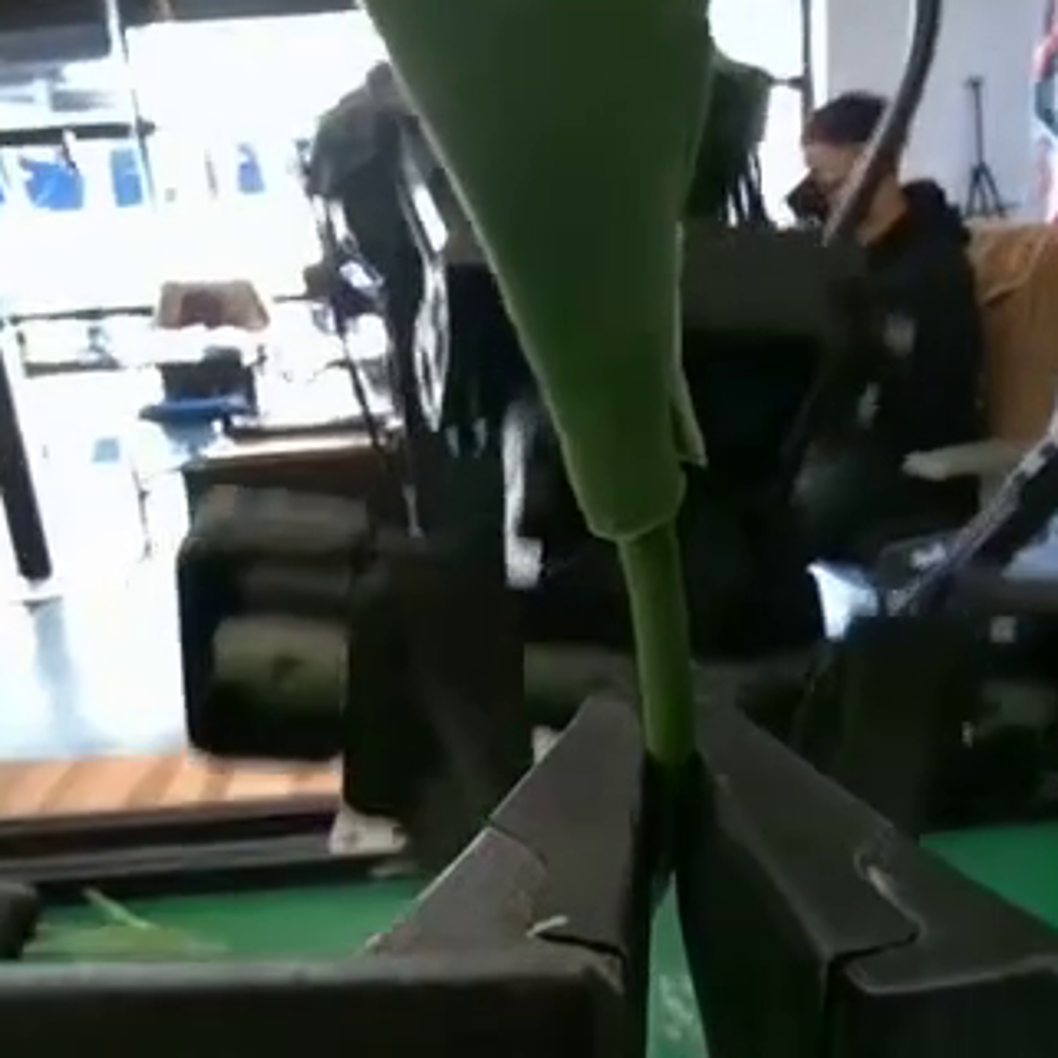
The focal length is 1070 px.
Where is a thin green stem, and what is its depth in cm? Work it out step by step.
Position in the image: (650, 555)
Edges: (647, 532), (680, 764)
Span in the image = √((680 - 647)² + (764 - 532)²) = 234 px
True span ≈ 2.0 cm
Depth = focal length · true span / span in the image = 1070 · 2.0 / 234 = 9.1 cm
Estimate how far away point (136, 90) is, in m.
3.94
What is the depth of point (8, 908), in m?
0.56
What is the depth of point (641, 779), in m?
0.08
